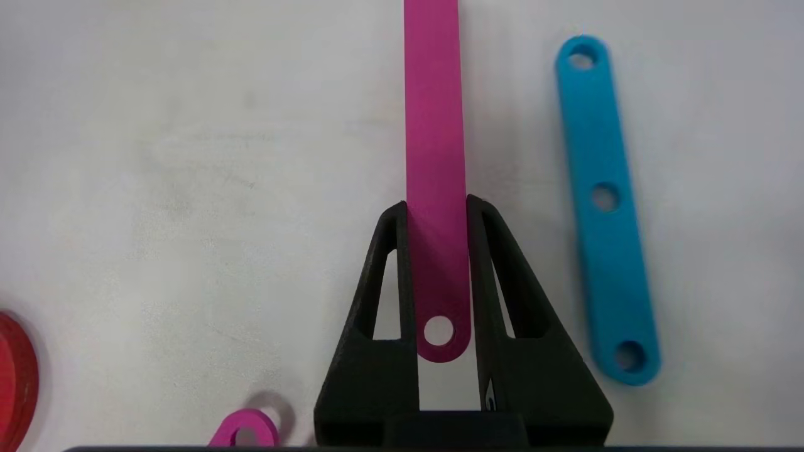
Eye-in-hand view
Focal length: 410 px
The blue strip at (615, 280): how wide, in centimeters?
about 1.8 cm
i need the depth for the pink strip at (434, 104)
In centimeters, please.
about 13.0 cm
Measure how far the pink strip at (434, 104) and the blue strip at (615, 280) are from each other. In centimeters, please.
about 7.9 cm
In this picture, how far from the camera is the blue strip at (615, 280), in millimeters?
about 125 mm
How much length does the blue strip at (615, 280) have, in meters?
about 0.115 m
